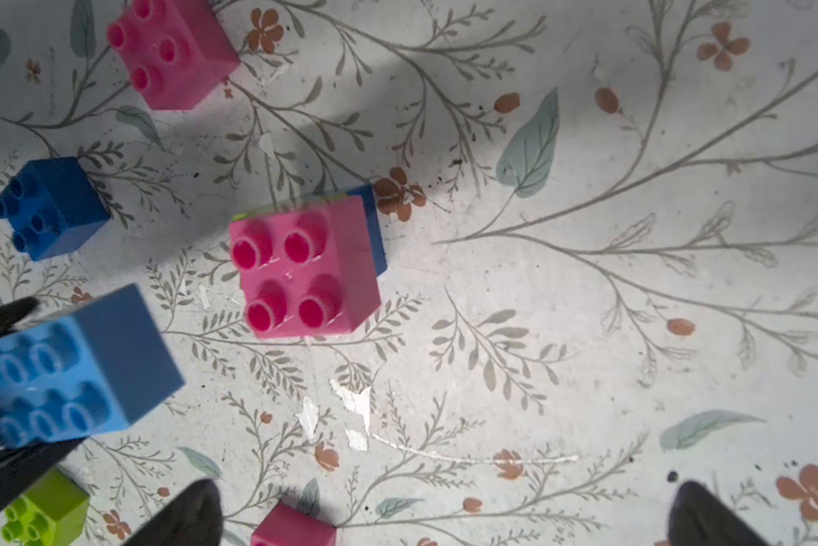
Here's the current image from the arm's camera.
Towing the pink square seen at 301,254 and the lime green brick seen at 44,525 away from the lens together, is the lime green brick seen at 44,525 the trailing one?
no

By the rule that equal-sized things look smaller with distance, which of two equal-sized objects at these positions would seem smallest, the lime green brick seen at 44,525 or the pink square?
the lime green brick

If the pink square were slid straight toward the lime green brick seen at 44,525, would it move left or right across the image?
left

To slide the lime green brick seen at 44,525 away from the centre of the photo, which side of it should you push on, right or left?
right

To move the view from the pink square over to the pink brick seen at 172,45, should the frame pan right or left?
left

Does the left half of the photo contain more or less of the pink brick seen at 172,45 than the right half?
more

